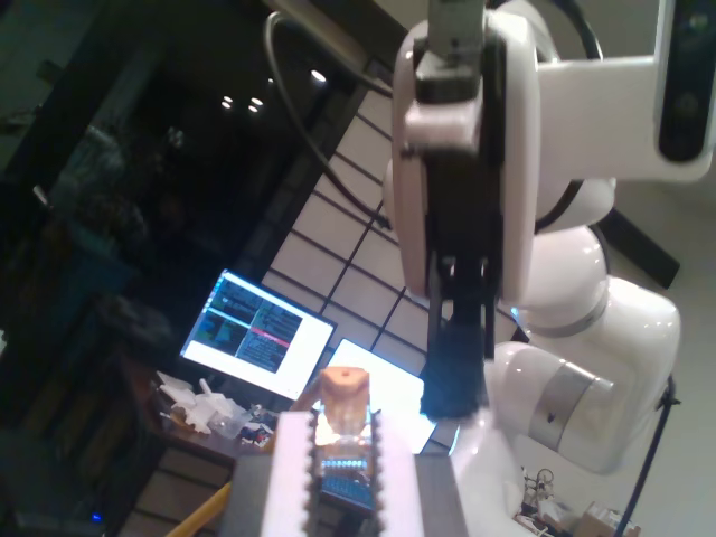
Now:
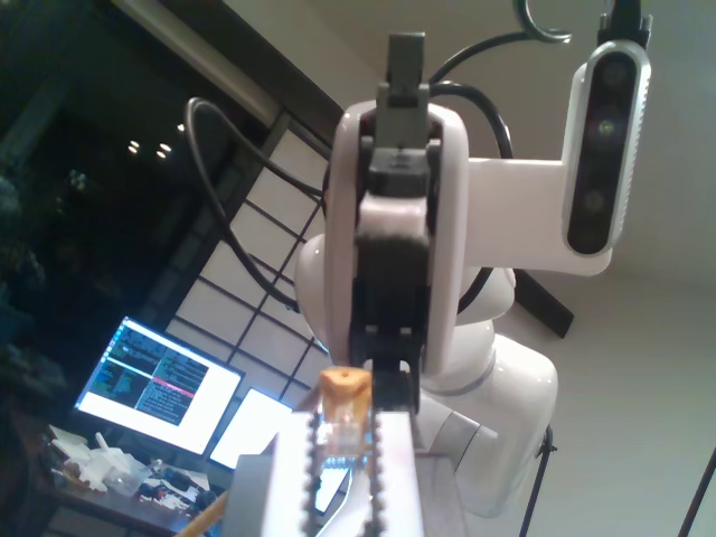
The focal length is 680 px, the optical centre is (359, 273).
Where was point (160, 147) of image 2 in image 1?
[252, 101]
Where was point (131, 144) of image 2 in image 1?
[224, 100]
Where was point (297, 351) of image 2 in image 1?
[387, 303]
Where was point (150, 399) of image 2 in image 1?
[249, 348]
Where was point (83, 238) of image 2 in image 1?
[182, 194]
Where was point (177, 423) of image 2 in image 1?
[274, 371]
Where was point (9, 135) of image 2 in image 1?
[110, 96]
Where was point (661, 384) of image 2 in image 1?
out of view
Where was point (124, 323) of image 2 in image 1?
[223, 276]
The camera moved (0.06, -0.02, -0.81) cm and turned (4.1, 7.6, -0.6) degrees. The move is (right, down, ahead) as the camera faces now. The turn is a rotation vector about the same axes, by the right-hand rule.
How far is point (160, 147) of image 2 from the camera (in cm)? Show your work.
In image 1: (252, 101)
Lens distortion: small
Corrected for the turn = (252, 101) rotated by (-4.1, -7.6, 0.6) degrees = (161, 146)
Shift in x = 161 - 160 = 1 px, too small to triangulate
Depth: about 303.2 cm
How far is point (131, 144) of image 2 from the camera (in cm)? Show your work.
In image 1: (224, 100)
Lens distortion: small
Corrected for the turn = (224, 100) rotated by (-4.1, -7.6, 0.6) degrees = (132, 144)
Shift in x = 132 - 131 = 1 px, too small to triangulate
Depth: about 298.1 cm
